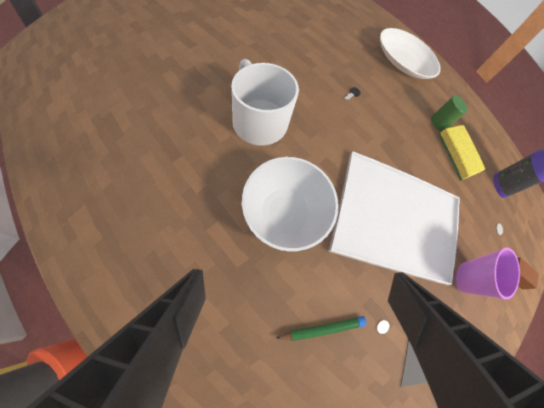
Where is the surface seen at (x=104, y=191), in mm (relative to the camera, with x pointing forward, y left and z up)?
(316, 234, 17)

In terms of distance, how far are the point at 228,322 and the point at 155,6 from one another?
25.08 inches

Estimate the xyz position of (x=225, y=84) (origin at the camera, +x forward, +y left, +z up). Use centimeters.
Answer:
(38.4, 7.3, 18.9)

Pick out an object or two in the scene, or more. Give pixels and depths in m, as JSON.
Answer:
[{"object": "cylinder", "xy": [449, 113], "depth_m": 0.369}, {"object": "tray", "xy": [396, 221], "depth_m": 0.349}, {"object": "key", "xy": [353, 93], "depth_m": 0.404}, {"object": "cup", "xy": [484, 277], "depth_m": 0.271}, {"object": "coin", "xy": [382, 326], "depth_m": 0.307}, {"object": "mug", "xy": [263, 94], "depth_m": 0.366}]

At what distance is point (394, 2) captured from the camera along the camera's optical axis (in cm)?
159.8

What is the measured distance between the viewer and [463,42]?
1607 millimetres

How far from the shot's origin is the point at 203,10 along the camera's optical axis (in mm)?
437

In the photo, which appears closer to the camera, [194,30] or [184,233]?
[184,233]

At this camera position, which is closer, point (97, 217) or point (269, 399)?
point (269, 399)

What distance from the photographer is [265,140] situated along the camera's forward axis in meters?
0.35

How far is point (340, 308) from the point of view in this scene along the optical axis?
12.24 inches

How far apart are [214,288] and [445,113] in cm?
46.4

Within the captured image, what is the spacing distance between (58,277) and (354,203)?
431 mm

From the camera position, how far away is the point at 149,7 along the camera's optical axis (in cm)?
43.2

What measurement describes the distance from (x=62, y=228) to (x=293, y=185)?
336mm

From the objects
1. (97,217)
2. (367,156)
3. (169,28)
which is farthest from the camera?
(169,28)

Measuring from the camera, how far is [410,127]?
15.96 inches

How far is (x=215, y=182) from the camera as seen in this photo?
338 mm
